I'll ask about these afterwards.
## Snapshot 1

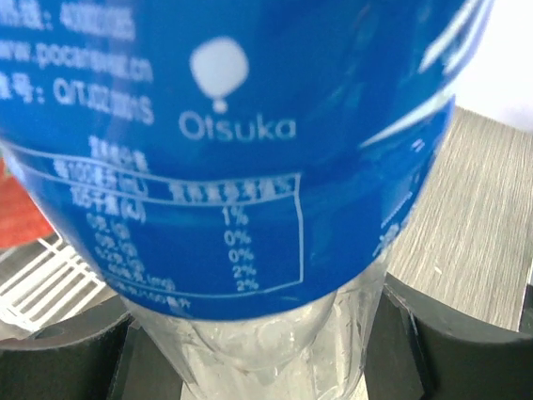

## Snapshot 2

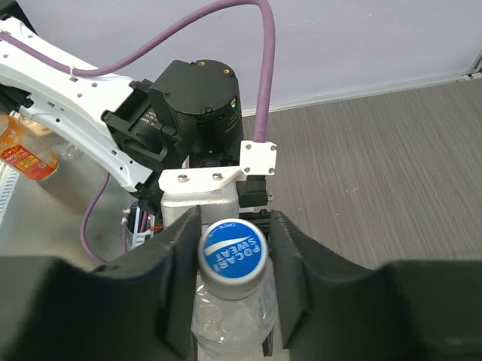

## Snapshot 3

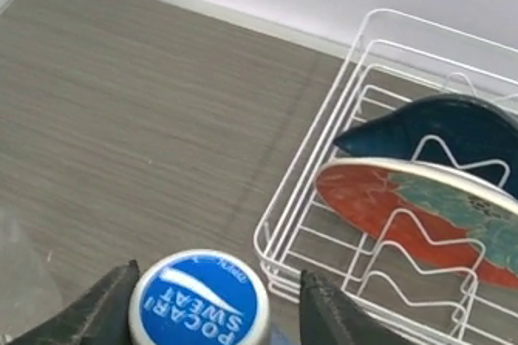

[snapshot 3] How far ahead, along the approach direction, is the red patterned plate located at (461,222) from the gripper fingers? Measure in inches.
Around 8.8 in forward.
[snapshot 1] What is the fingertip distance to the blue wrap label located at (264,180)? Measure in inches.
Approximately 3.8 in.
